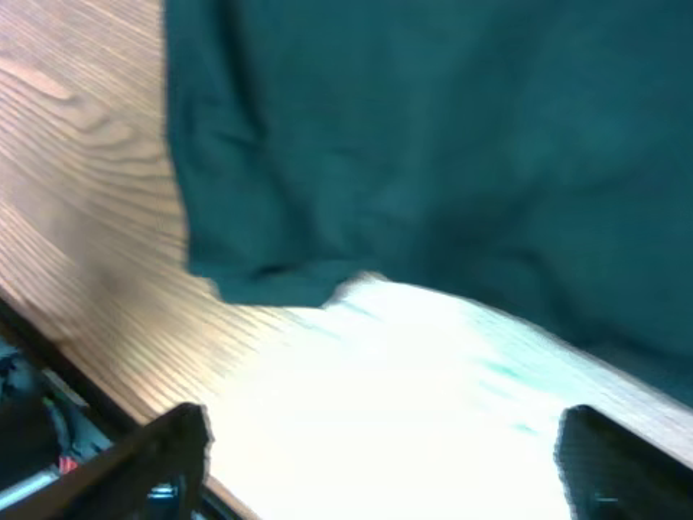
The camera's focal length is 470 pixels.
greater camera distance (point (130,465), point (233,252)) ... point (233,252)
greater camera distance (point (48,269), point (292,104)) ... point (48,269)
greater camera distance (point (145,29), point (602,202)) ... point (145,29)
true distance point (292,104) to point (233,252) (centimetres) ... 10
